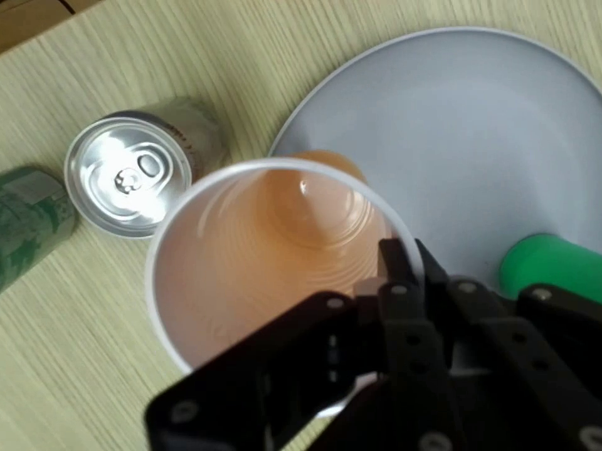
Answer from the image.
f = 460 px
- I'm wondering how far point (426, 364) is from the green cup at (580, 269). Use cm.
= 21.1
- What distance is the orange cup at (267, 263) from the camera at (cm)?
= 23.5
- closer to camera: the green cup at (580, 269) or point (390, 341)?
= point (390, 341)
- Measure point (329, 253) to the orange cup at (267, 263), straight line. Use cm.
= 4.3
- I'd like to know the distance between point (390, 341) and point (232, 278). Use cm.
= 12.3
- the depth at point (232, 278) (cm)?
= 21.1
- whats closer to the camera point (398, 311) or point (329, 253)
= point (398, 311)
